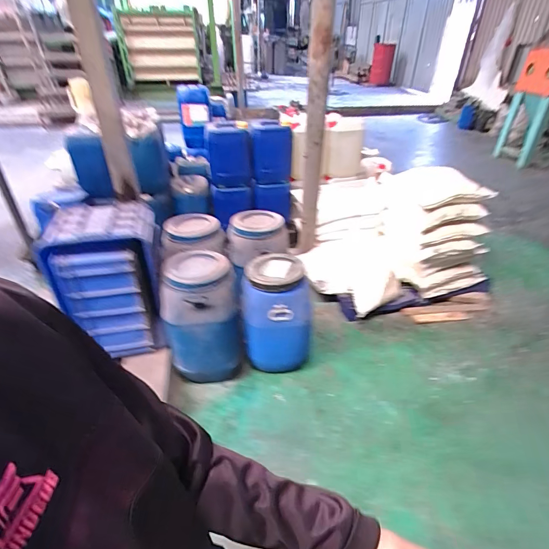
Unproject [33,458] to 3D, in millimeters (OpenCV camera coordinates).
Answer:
(-111, 85, 155)

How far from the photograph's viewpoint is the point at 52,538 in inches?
5.88

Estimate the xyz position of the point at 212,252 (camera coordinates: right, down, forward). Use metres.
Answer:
(-0.296, -0.096, 1.714)

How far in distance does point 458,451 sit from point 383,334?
799 millimetres

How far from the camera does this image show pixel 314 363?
185.9 centimetres

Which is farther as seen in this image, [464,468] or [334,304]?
[334,304]

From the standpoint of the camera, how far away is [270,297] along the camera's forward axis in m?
1.62

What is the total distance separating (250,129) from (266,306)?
1313 mm

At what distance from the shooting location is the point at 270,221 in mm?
1954

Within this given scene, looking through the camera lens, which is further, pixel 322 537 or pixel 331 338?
pixel 331 338

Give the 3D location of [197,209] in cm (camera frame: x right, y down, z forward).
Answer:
(-54.2, -45.1, 257.6)

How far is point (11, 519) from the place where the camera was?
0.459 ft

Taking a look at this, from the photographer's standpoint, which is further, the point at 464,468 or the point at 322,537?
the point at 464,468

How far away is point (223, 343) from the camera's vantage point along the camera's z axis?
159.4 cm

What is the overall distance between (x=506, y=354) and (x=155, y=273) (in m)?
2.00

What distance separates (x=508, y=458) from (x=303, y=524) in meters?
1.59

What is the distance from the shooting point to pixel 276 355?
175.6 centimetres

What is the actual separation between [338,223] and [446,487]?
1840 millimetres

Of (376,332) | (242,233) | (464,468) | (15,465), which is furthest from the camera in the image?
(376,332)

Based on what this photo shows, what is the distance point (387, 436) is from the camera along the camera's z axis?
5.002 feet

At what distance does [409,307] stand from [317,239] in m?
0.84

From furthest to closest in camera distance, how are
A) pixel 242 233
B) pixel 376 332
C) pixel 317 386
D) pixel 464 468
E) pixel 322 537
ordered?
pixel 376 332, pixel 242 233, pixel 317 386, pixel 464 468, pixel 322 537

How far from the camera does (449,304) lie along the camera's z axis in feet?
7.78
